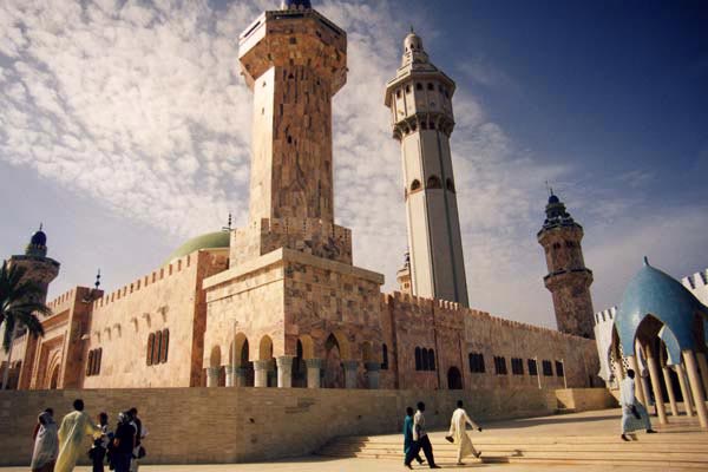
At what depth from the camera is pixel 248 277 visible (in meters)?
15.4

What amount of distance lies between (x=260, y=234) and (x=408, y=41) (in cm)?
2820

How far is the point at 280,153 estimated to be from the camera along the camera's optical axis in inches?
689

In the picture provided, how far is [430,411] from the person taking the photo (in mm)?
14836

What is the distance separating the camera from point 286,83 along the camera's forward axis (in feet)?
61.0

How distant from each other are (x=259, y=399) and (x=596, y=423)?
938cm

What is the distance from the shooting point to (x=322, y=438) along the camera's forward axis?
1189 cm

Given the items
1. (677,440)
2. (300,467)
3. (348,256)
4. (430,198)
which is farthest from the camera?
(430,198)

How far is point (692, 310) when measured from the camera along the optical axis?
372 inches

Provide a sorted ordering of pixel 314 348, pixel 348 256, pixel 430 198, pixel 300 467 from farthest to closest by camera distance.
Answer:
pixel 430 198 > pixel 348 256 > pixel 314 348 > pixel 300 467

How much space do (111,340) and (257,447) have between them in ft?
51.1

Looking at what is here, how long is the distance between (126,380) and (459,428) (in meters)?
17.0

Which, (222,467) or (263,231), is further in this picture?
(263,231)

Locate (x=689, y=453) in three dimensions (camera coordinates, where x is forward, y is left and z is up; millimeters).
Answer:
(7203, -4981, -3230)

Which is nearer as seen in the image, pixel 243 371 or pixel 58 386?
pixel 243 371

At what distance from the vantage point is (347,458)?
422 inches

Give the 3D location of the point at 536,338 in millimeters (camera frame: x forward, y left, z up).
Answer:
(33688, -12650, -7082)

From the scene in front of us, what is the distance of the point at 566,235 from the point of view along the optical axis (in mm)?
46750

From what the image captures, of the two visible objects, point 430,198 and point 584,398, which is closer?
point 584,398

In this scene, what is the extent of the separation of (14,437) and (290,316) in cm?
677

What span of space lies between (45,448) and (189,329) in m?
10.7

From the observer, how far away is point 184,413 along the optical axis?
34.1 feet

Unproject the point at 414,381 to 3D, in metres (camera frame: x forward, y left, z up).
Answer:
(21.94, -2.75, -6.58)
